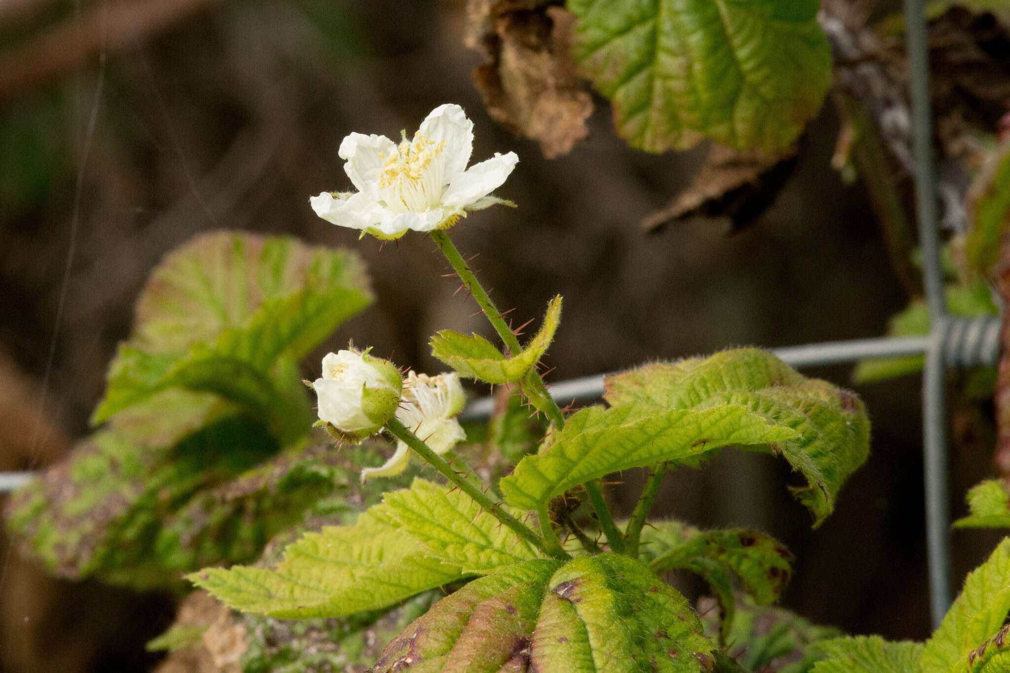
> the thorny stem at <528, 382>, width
0.2 cm
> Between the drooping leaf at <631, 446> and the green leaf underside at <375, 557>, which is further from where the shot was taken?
the green leaf underside
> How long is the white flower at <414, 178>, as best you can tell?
2.5 cm
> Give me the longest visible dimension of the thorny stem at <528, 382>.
4.1 cm
